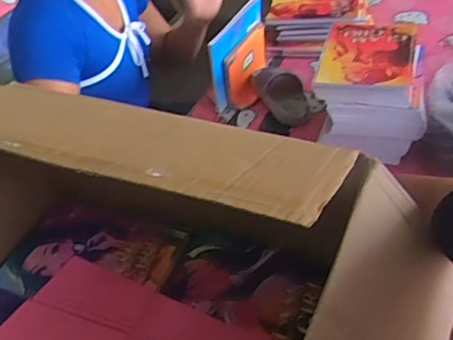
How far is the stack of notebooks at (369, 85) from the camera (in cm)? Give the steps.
Opposite edges: (392, 24), (392, 165)
Real size ≈ 24.6 cm
Apparent size = 165 - 24 = 141 px
Focal length ≈ 520 px
Distance from the camera = focal length × real size / apparent size = 520 × 24.6 / 141 = 90.7 cm
